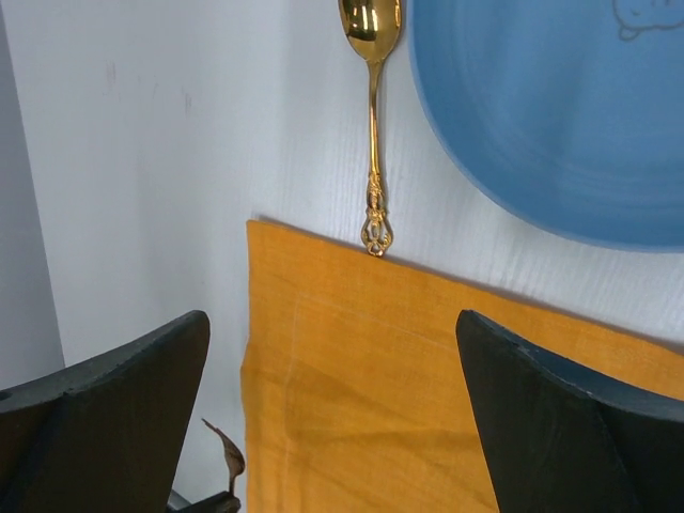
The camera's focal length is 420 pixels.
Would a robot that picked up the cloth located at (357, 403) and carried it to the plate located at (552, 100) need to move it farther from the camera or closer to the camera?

closer

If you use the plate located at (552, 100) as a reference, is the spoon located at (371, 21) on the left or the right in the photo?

left

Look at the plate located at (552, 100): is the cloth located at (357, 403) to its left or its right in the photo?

left

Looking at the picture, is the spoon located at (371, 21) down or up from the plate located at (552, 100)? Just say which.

up

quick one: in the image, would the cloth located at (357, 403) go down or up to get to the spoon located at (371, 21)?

up

